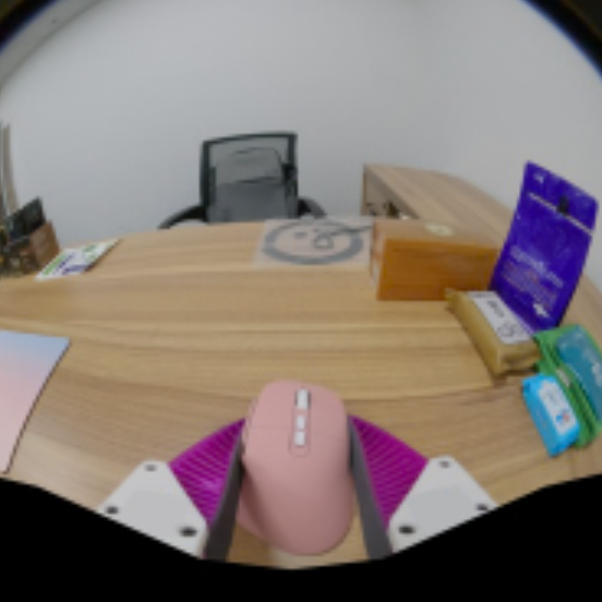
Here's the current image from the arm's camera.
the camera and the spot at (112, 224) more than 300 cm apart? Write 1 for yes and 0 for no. 0
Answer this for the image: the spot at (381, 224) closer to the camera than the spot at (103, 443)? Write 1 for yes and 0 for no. 0
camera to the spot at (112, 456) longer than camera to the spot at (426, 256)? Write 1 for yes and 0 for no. 0
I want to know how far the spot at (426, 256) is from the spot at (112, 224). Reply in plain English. Around 204.5 cm.
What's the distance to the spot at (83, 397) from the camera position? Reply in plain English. About 20.3 cm.
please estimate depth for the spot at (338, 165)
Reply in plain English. Its depth is about 146.8 cm.
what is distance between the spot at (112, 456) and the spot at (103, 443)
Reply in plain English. About 1.7 cm.
